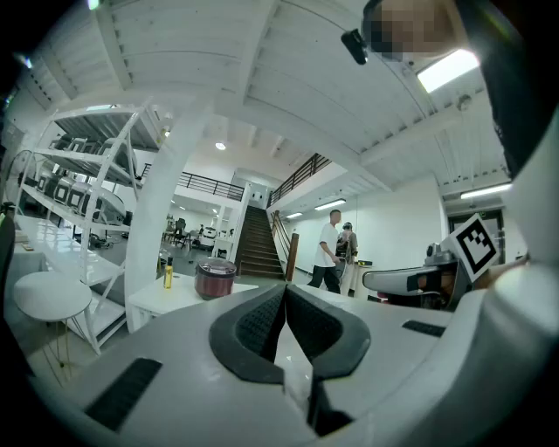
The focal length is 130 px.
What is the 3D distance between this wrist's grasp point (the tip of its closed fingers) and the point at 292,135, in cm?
198.8

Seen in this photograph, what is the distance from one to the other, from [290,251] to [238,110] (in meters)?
3.142

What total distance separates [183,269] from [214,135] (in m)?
7.399

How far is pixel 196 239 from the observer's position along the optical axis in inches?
204.55

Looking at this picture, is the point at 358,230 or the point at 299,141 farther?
the point at 358,230

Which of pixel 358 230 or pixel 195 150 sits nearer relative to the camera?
pixel 358 230

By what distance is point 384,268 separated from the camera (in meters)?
2.237

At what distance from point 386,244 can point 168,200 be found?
141.88 inches

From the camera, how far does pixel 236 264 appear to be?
288.0cm

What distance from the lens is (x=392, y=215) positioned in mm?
2335

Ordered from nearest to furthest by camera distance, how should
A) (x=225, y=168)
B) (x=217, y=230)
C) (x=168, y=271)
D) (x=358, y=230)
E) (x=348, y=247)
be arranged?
1. (x=168, y=271)
2. (x=348, y=247)
3. (x=358, y=230)
4. (x=217, y=230)
5. (x=225, y=168)

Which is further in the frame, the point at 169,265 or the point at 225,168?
the point at 225,168

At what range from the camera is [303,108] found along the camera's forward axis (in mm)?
1401

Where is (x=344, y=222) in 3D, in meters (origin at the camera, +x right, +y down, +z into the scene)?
(1.787, 0.017, 3.629)

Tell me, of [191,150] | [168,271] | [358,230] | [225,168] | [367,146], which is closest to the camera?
[168,271]

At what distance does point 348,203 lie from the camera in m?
3.609

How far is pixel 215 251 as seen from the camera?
292.1 cm

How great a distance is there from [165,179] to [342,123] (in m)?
2.192

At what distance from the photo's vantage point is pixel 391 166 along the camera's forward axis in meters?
1.930

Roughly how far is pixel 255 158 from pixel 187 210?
5248 mm

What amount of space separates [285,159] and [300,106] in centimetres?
694.4

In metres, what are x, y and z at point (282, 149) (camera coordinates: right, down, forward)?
(-0.037, -4.180, 7.071)

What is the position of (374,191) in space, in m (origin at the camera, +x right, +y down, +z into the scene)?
(2.270, -0.750, 2.862)

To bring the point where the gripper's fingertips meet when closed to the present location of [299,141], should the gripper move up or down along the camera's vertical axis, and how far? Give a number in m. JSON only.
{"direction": "up", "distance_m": 1.217}

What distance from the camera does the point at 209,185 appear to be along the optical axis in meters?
6.581

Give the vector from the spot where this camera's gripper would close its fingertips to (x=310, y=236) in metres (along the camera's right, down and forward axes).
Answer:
(1.059, 0.516, 4.943)

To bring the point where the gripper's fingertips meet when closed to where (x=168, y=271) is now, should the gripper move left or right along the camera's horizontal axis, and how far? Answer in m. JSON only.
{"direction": "left", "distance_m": 0.715}
